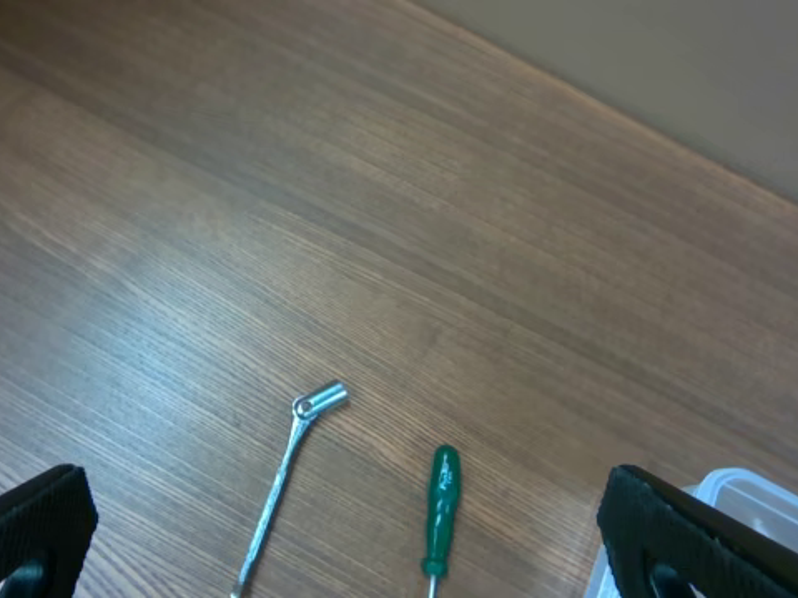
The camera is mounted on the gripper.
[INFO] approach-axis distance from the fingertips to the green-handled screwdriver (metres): 0.177
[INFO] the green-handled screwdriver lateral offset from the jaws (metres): 0.058 right
